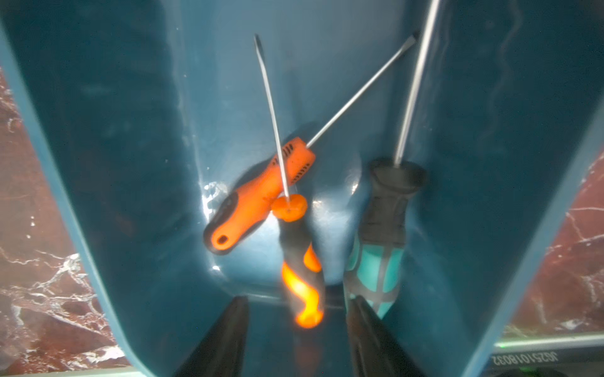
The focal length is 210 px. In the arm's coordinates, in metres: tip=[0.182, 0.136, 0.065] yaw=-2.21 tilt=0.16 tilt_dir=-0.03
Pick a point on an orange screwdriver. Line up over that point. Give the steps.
Orange screwdriver: at (303, 270)
Spot straight below the gripper: (303, 256)
Error right in the image ≈ -0.001 m
Error up in the image ≈ -0.009 m
Image right, in the arm's axes = (cos(yaw), sin(yaw)) = (cos(-2.21), sin(-2.21)) = (-0.597, -0.803)
Image up, in the arm's axes = (-sin(yaw), cos(yaw)) = (0.803, -0.597)
Move = error right × image right + error up × image up = -0.001 × (-0.597, -0.803) + (-0.009) × (0.803, -0.597) = (-0.007, 0.006) m
New position = tip + move = (0.182, 0.136) + (-0.007, 0.006) = (0.175, 0.142) m
Length of the move = √((-0.007)² + 0.006²) = 0.009 m
Lined up before the move (within 0.02 m)? 0.009 < 0.02, so yes
